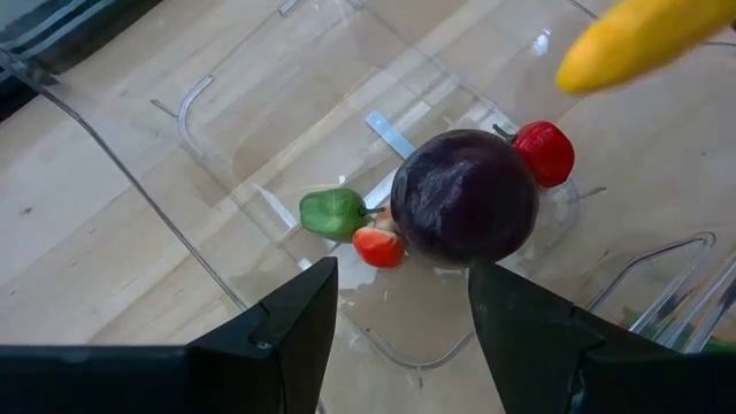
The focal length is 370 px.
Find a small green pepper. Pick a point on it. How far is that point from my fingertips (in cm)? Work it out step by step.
Where the fingertips would meet: pixel (405, 276), depth: about 11.0 cm
Small green pepper: pixel (334, 213), depth: about 19.5 cm
Ahead = object depth - fingertip depth = 19.5 - 11.0 = 8.5 cm
Right of the fingertips: about -3.0 cm
Down from the fingertips: about -1.8 cm
Total distance = sqrt(ahead^2 + right^2 + down^2) = sqrt(8.5^2 + (-3.0)^2 + (-1.8)^2) = 9.2 cm
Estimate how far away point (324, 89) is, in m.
0.236
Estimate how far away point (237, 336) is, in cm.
6.1
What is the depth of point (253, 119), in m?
0.237
